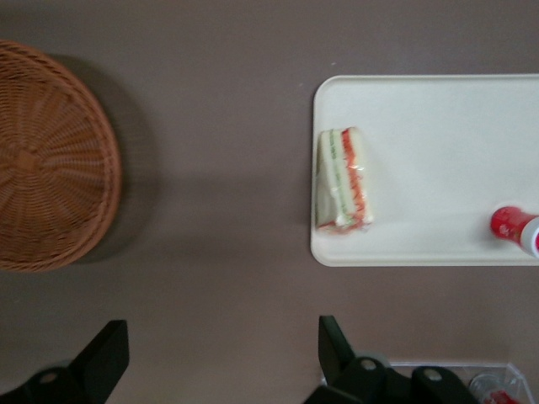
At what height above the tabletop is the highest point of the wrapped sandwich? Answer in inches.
The top of the wrapped sandwich is 3.9in above the tabletop.
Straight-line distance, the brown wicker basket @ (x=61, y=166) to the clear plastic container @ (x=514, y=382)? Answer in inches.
A straight line from the brown wicker basket @ (x=61, y=166) to the clear plastic container @ (x=514, y=382) would be 29.8in long.
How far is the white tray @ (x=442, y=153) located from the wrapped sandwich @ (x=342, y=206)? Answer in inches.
The white tray @ (x=442, y=153) and the wrapped sandwich @ (x=342, y=206) sit about 7.3in from each other.
